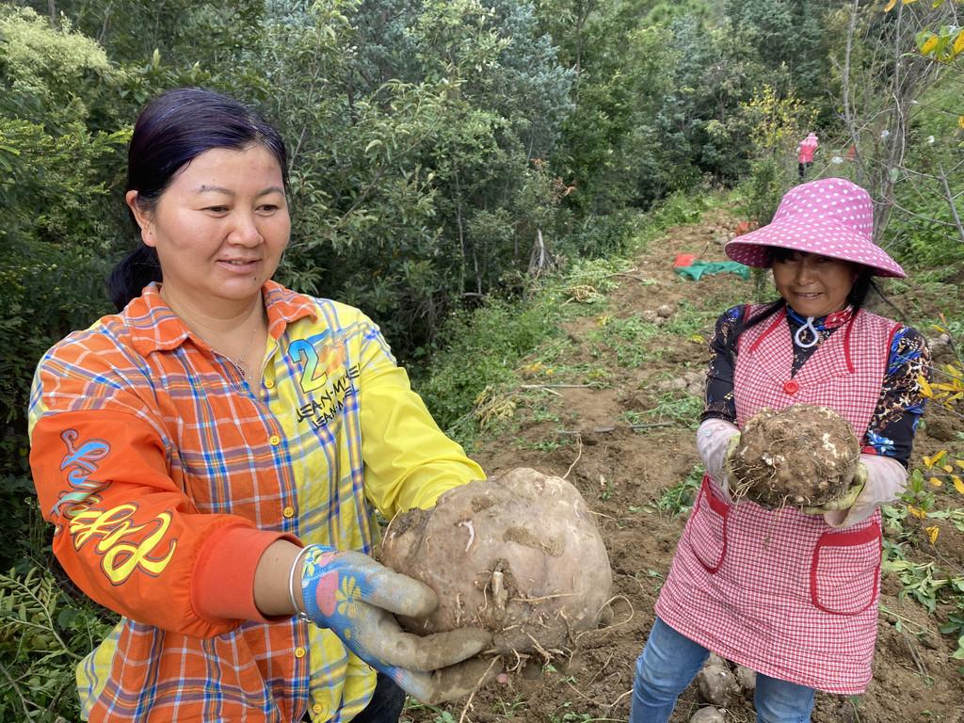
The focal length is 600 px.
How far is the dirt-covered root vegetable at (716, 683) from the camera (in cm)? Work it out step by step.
Opposite edges: (697, 686), (739, 686)
True size ≈ 16.6 cm
Apparent size = 739 - 697 = 42 px
Distance = focal length × true size / apparent size = 600 × 16.6 / 42 = 237.1 cm
